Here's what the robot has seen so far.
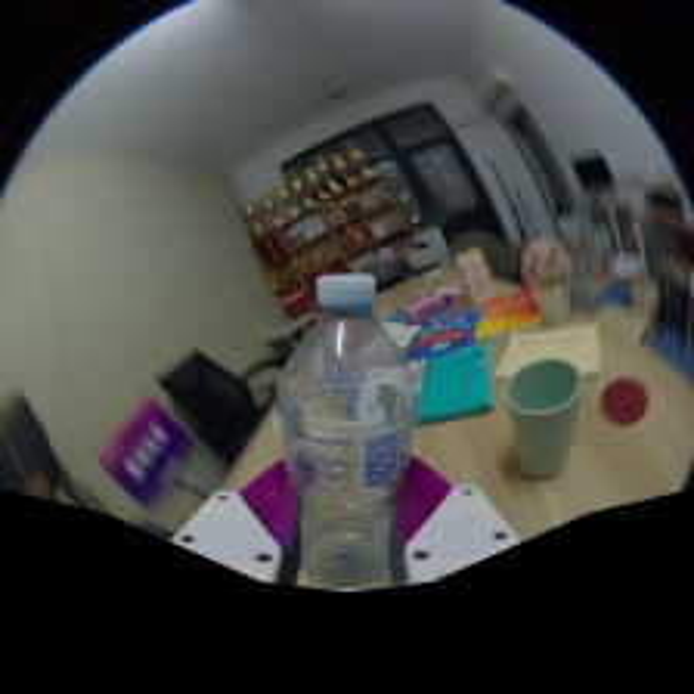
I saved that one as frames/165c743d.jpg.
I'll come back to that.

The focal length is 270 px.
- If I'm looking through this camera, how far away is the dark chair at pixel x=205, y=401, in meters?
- In this image, the depth of the dark chair at pixel x=205, y=401 is roughly 1.42 metres.
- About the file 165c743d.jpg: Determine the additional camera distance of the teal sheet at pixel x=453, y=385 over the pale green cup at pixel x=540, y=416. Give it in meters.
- With the pale green cup at pixel x=540, y=416 set to zero depth, the teal sheet at pixel x=453, y=385 sits at 0.26 metres.
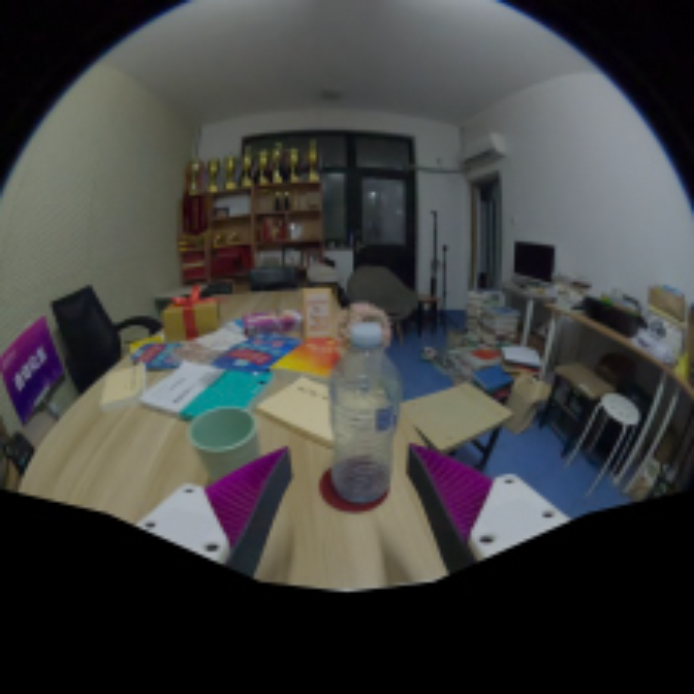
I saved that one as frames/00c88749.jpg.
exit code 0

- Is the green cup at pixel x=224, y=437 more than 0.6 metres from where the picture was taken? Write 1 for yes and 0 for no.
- 0
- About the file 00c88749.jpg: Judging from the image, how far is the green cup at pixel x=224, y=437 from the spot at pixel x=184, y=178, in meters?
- The vector from the green cup at pixel x=224, y=437 to the spot at pixel x=184, y=178 has a length of 3.76 metres.
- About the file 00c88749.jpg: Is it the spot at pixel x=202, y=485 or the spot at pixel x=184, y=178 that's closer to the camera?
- In the comparison between the spot at pixel x=202, y=485 and the spot at pixel x=184, y=178, the closer to the camera is the spot at pixel x=202, y=485.
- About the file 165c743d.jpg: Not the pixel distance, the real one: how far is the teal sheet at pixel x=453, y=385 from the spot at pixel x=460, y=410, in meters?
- Measured point to point, the teal sheet at pixel x=453, y=385 and the spot at pixel x=460, y=410 are 0.07 metres apart.
